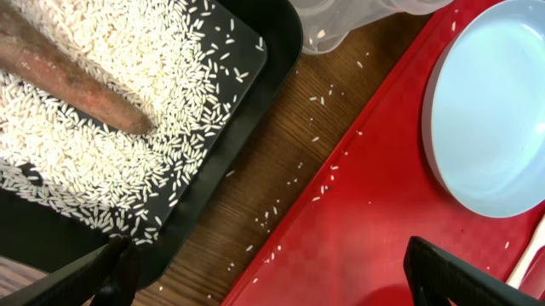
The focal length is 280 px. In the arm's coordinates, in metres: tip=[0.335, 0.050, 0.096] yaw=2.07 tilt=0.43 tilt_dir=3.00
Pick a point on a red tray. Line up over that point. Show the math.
Red tray: pixel (341, 235)
Where the gripper would land: (231, 184)
Offset right in the picture ≈ 0.090 m
Offset up in the picture ≈ -0.047 m
Picture right, in the arm's axes = (cos(yaw), sin(yaw)) = (cos(2.07), sin(2.07)) = (-0.479, 0.878)
Picture up, in the arm's axes = (-sin(yaw), cos(yaw)) = (-0.878, -0.479)
Move = offset right * picture right + offset up * picture up = 0.090 * (-0.479, 0.878) + (-0.047) * (-0.878, -0.479) = (-0.002, 0.102) m
Target = tip + move = (0.335, 0.050) + (-0.002, 0.102) = (0.333, 0.152) m
Length of the move = sqrt((-0.002)^2 + 0.102^2) = 0.102 m
Already lined up (within 0.02 m)? 0.102 >= 0.02, so no
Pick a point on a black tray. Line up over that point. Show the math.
Black tray: pixel (46, 239)
Where the gripper would land: (231, 184)
Offset right in the picture ≈ -0.107 m
Offset up in the picture ≈ -0.023 m
Picture right, in the arm's axes = (cos(yaw), sin(yaw)) = (cos(2.07), sin(2.07)) = (-0.479, 0.878)
Picture up, in the arm's axes = (-sin(yaw), cos(yaw)) = (-0.878, -0.479)
Move = offset right * picture right + offset up * picture up = -0.107 * (-0.479, 0.878) + (-0.023) * (-0.878, -0.479) = (0.071, -0.083) m
Target = tip + move = (0.335, 0.050) + (0.071, -0.083) = (0.406, -0.033) m
Length of the move = sqrt(0.071^2 + (-0.083)^2) = 0.109 m
Already lined up (within 0.02 m)? 0.109 >= 0.02, so no
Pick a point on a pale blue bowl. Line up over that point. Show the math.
Pale blue bowl: pixel (483, 115)
Where the gripper would land: (231, 184)
Offset right in the picture ≈ 0.228 m
Offset up in the picture ≈ 0.055 m
Picture right, in the arm's axes = (cos(yaw), sin(yaw)) = (cos(2.07), sin(2.07)) = (-0.479, 0.878)
Picture up, in the arm's axes = (-sin(yaw), cos(yaw)) = (-0.878, -0.479)
Move = offset right * picture right + offset up * picture up = 0.228 * (-0.479, 0.878) + 0.055 * (-0.878, -0.479) = (-0.158, 0.174) m
Target = tip + move = (0.335, 0.050) + (-0.158, 0.174) = (0.177, 0.224) m
Length of the move = sqrt((-0.158)^2 + 0.174^2) = 0.235 m
Already lined up (within 0.02 m)? 0.235 >= 0.02, so no
